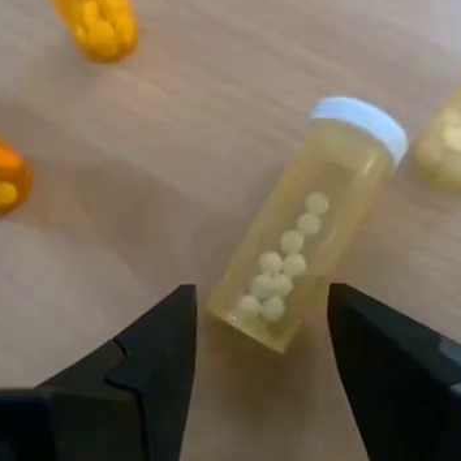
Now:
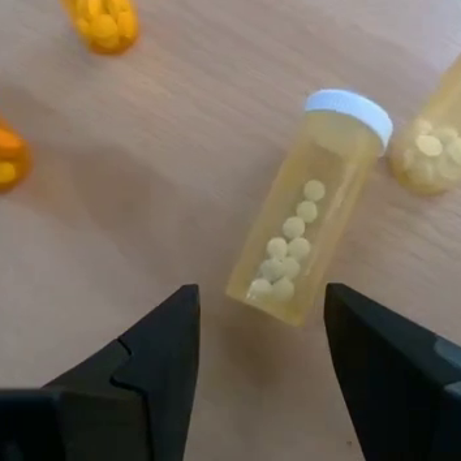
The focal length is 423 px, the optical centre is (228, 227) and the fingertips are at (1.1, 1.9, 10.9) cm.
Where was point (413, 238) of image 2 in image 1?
[439, 238]
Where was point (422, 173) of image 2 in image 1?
[451, 169]
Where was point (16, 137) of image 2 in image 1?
[15, 155]
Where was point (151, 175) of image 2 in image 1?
[157, 186]
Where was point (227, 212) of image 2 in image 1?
[237, 219]
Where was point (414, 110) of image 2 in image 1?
[440, 103]
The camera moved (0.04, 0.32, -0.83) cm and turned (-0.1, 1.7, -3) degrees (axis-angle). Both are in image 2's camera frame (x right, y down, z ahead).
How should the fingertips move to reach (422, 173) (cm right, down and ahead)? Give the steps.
Same point in image 1: (451, 169)
Lens distortion: small
Without the rotation = (451, 169) rotated by (0.1, -1.7, 3) degrees = (438, 180)
Disparity in x = 438 - 422 = 16 px
Pixels from centre = 438 - 228 = 210 px
Depth = (focal length × move right - pixels from centre × move ahead) / disparity = (423 × 0.04 - 210 × (-0.83)) / 16 = (16.92 - (-174.3)) / 16 = 191.22 / 16 = 12.0 cm
Right of the camera = (x - centre x) × depth / focal length = (422 - 228) × 12.0 / 423 = 5.5 cm
Down from the camera = (y - centre y) × depth / focal length = (173 - 227) × 12.0 / 423 = -1.5 cm
From the fingertips = (right, down, depth) - fingertips = (5.5, -1.5, 12.0) - (1.1, 1.9, 10.9) = (4.4, -3.4, 1.1) cm
Between the fingers? no
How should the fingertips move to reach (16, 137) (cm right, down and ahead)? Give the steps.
Same point in image 1: (15, 155)
Lens distortion: small
Without the rotation = (15, 155) rotated by (0.1, -1.7, 3) degrees = (3, 142)
Disparity in x = 3 - 16 = -13 px
Pixels from centre = 3 - 228 = -225 px
Depth = (focal length × move right - pixels from centre × move ahead) / disparity = (423 × 0.04 - (-225) × (-0.83)) / (-13) = (16.92 - 186.75) / (-13) = -169.83 / (-13) = 13.1 cm
Right of the camera = (x - centre x) × depth / focal length = (16 - 228) × 13.1 / 423 = -6.6 cm
Down from the camera = (y - centre y) × depth / focal length = (137 - 227) × 13.1 / 423 = -2.8 cm
From the fingertips = (right, down, depth) - fingertips = (-6.6, -2.8, 13.1) - (1.1, 1.9, 10.9) = (-7.7, -4.7, 2.2) cm
Between the fingers? no
